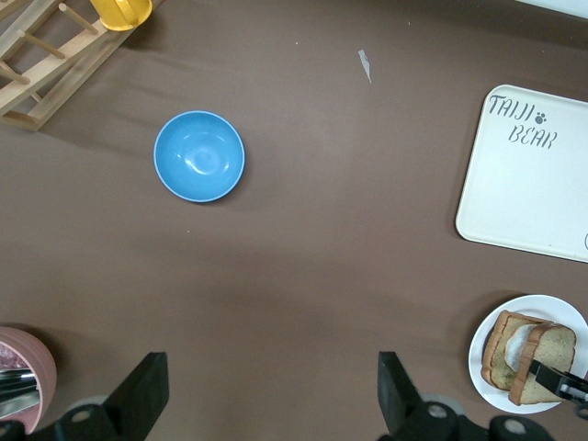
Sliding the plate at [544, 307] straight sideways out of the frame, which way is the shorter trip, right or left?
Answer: right
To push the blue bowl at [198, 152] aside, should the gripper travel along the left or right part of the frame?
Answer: left
